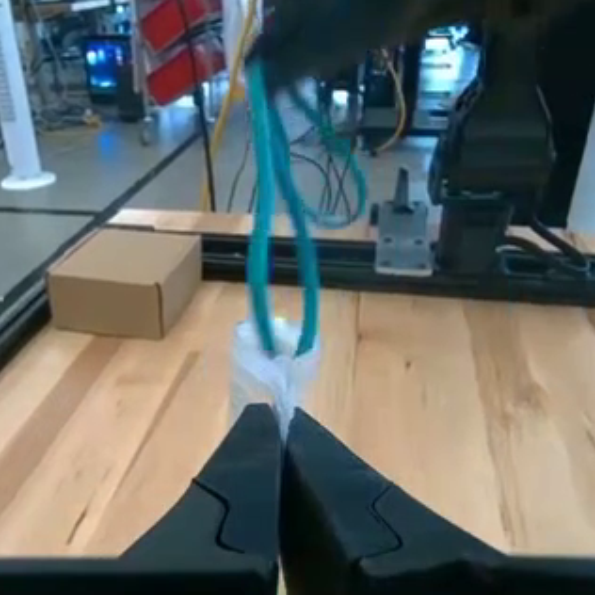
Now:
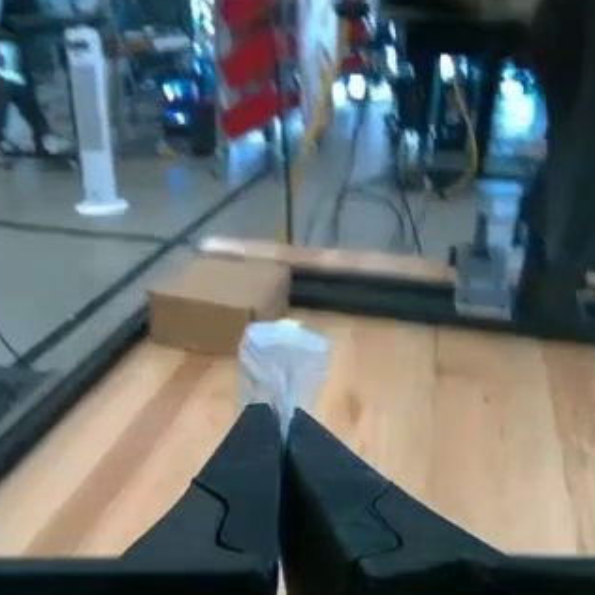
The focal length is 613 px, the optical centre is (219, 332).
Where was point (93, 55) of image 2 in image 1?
[0, 19]
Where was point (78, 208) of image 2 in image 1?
[2, 183]
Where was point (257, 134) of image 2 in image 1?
[186, 98]
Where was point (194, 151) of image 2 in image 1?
[122, 118]
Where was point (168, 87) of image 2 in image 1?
[92, 52]
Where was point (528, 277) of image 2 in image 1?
[448, 234]
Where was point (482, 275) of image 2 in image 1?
[403, 234]
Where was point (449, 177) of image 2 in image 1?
[380, 135]
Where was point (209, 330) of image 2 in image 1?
[114, 310]
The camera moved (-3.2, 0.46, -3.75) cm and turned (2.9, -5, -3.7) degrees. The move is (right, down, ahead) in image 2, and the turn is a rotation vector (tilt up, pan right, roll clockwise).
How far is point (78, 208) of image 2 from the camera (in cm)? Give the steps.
Same point in image 1: (2, 183)
Lens distortion: small
Without the rotation = (2, 183) rotated by (-2.9, 5, 3.7) degrees = (71, 207)
Shift in x = 71 - 78 = -7 px, too small to triangulate
Depth by eye ≈ 351.6 cm
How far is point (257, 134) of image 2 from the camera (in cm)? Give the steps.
Same point in image 1: (186, 98)
Lens distortion: small
Without the rotation = (186, 98) rotated by (-2.9, 5, 3.7) degrees = (254, 133)
Shift in x = 254 - 257 = -3 px, too small to triangulate
Depth by eye ≈ 374.4 cm
